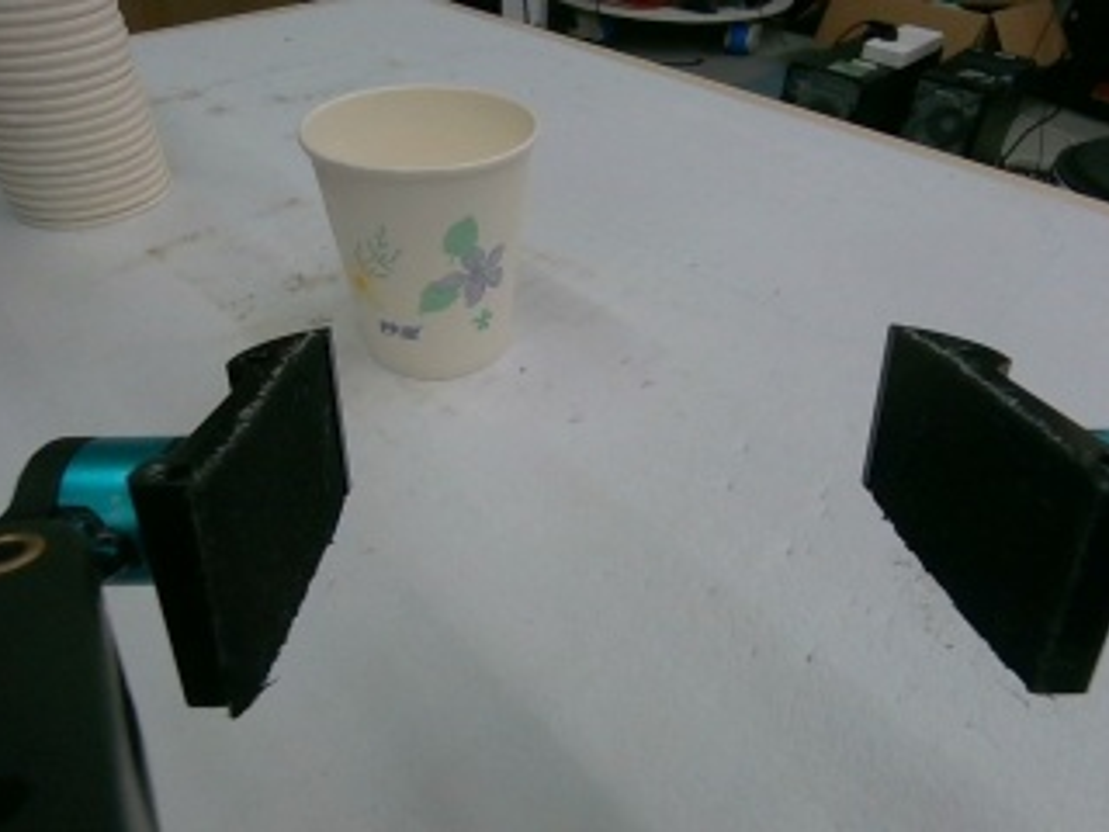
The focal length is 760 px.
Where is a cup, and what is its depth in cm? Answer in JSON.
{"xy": [417, 147], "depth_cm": 26.6}
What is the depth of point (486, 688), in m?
0.180
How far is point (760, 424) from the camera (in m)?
0.253
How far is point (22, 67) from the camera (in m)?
0.300
